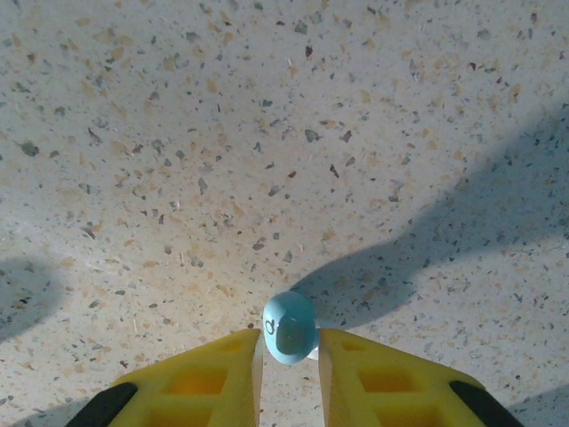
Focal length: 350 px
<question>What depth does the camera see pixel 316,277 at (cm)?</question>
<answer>Approx. 10.8 cm.</answer>
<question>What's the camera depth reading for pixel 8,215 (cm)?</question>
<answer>Approx. 8.8 cm.</answer>
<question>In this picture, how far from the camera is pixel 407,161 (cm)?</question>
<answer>Approx. 10.2 cm.</answer>
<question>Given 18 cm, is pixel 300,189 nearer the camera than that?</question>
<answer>Yes.</answer>
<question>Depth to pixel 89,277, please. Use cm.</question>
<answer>Approx. 9.7 cm.</answer>
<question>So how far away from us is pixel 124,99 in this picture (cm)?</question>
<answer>Approx. 8.5 cm.</answer>
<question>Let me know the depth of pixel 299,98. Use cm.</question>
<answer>Approx. 9.1 cm.</answer>
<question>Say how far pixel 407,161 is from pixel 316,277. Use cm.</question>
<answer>Approx. 4.4 cm.</answer>
